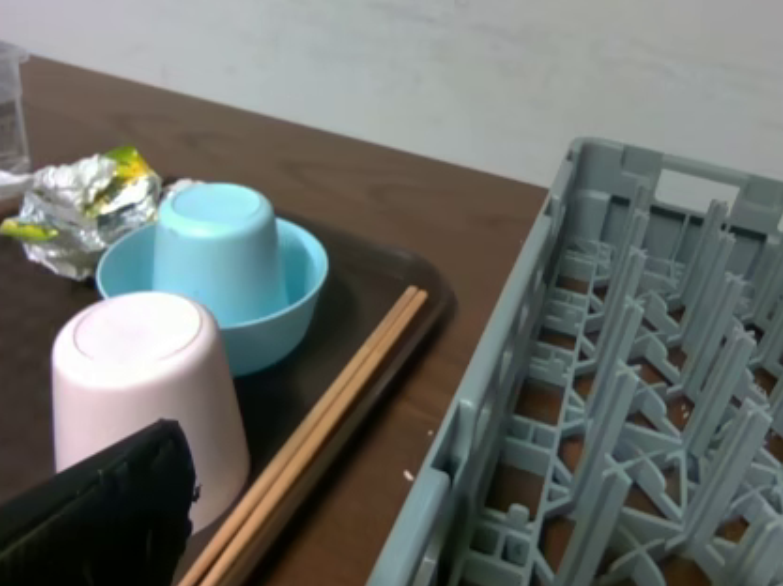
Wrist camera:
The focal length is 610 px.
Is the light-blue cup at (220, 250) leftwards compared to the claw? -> Yes.
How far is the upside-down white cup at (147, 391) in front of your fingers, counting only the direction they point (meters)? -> 0.099 meters.
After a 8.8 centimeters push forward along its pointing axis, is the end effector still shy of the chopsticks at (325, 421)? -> Yes.
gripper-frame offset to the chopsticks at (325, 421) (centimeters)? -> 7.8 centimeters to the left, 13.4 centimeters down and 16.9 centimeters forward.
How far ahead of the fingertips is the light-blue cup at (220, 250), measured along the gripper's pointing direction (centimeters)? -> 19.7 centimeters.
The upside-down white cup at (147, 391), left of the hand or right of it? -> Left.
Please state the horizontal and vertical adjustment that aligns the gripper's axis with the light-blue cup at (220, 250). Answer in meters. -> 0.127 meters to the left and 0.053 meters down.
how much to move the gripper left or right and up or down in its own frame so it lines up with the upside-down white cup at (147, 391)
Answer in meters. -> 0.116 meters to the left and 0.062 meters down.
